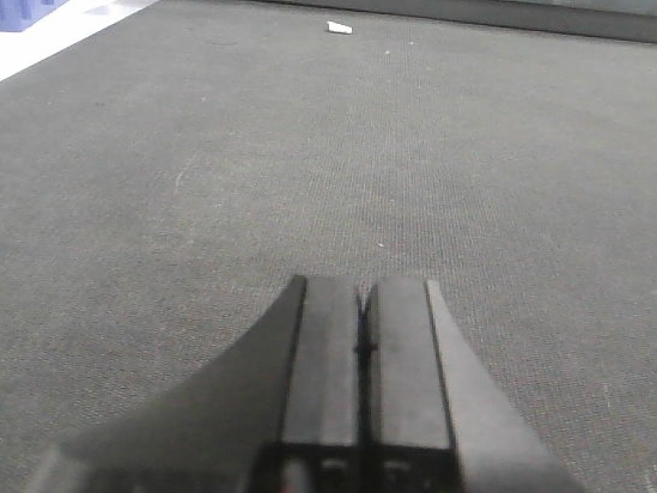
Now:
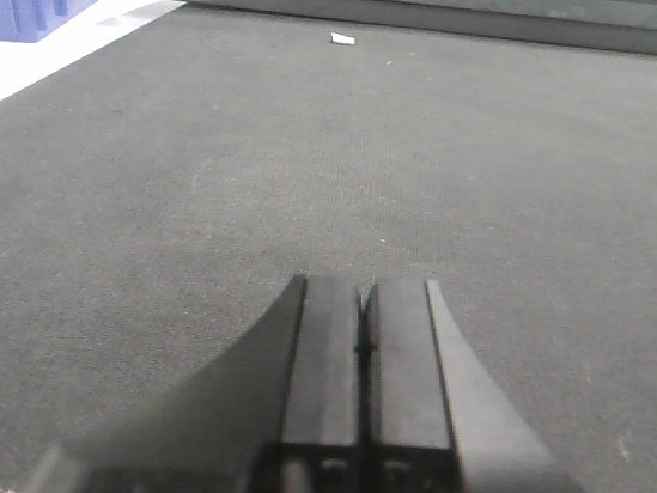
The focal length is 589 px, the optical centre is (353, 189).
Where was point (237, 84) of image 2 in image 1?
[228, 75]
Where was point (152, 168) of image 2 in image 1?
[134, 165]
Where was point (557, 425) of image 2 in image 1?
[574, 456]
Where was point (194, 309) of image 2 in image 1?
[172, 324]
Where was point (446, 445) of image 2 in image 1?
on the gripper
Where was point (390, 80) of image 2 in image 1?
[389, 71]
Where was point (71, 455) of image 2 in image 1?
on the gripper
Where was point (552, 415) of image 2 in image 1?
[568, 445]
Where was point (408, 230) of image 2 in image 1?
[408, 233]
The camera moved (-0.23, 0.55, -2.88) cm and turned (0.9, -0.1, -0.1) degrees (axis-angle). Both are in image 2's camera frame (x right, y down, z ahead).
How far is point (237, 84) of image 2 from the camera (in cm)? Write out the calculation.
Match in image 1: (228, 75)
Lens distortion: small
Corrected for the turn = (228, 75) rotated by (-0.9, 0.1, 0.1) degrees = (230, 84)
Parallax in x = 230 - 237 = -7 px, too small to triangulate
Estimated depth ≈ 65.0 cm
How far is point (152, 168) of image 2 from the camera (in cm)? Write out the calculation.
Match in image 1: (134, 165)
Lens distortion: small
Corrected for the turn = (134, 165) rotated by (-0.9, 0.1, 0.1) degrees = (135, 174)
Parallax in x = 135 - 152 = -17 px
Pixels from centre = 135 - 353 = -218 px
Depth = (focal length · move right - pixels from centre · move ahead) / parallax = (589 · (-0.23) - (-218) · (-2.88)) / (-17) = (-135.47 - 627.84) / (-17) = -763.31 / (-17) = 44.9 cm
